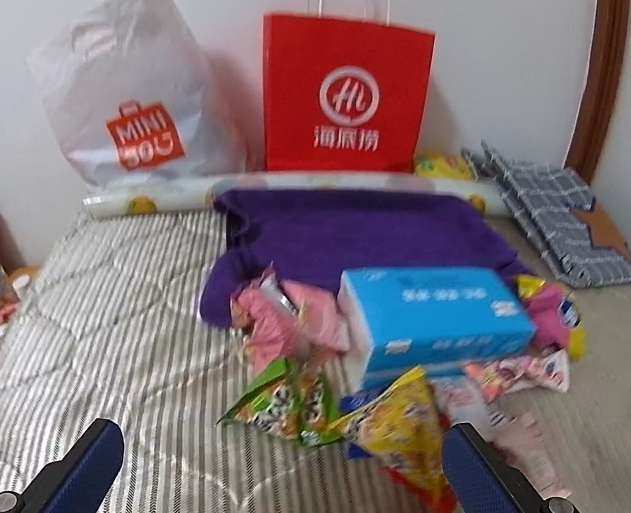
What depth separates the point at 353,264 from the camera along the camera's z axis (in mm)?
417

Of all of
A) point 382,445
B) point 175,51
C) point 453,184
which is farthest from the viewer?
point 453,184

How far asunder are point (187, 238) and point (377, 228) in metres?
0.243

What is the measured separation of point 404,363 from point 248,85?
0.501 metres

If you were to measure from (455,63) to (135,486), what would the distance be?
0.752 meters

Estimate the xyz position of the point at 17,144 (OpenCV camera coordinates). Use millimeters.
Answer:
(-542, -238, 523)

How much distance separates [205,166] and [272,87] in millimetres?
144

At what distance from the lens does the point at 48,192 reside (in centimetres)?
59.2

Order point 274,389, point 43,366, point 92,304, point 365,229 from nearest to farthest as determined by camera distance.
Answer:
point 274,389 < point 43,366 < point 92,304 < point 365,229

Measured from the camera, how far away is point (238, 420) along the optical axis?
0.242 meters

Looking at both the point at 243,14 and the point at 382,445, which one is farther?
the point at 243,14

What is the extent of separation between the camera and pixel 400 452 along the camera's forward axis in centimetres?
18.2

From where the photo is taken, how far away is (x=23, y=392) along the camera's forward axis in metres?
0.233

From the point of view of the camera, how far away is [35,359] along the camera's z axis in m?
0.264

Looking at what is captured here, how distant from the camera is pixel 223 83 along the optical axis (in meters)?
0.559

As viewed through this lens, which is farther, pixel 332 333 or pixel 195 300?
pixel 195 300

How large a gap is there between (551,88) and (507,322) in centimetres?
65.8

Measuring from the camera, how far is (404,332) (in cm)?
25.7

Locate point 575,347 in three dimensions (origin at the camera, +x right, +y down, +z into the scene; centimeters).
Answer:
(25.6, 7.6, 29.6)

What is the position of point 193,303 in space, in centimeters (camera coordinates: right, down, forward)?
(-11.7, 4.4, 34.7)

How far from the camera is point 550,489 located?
19.9cm

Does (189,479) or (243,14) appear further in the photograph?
(243,14)

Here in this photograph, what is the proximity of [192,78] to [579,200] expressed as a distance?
68.6 centimetres
